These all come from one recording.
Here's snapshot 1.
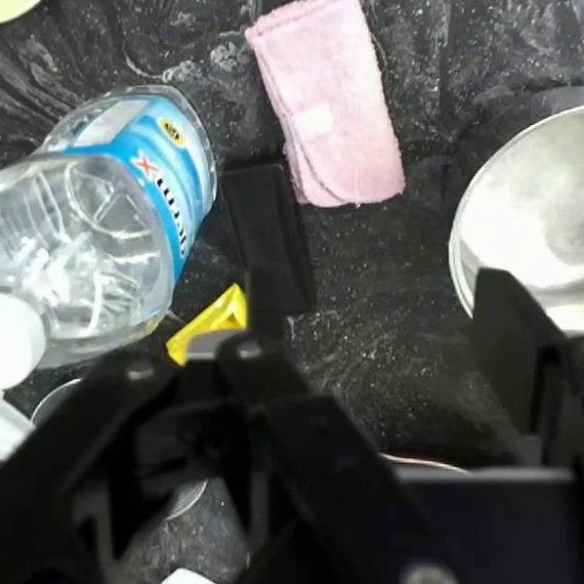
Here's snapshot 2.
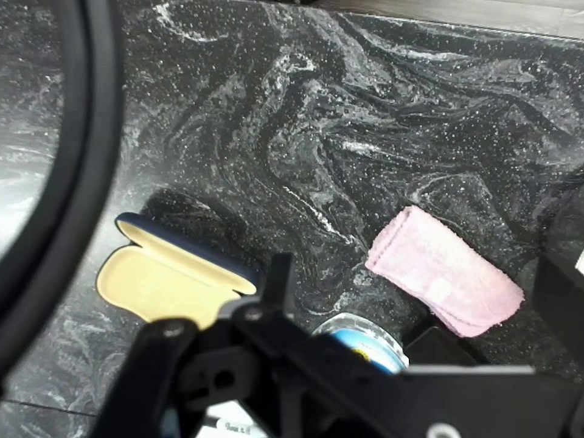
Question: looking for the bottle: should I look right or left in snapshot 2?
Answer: right

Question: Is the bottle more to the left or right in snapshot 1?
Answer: left

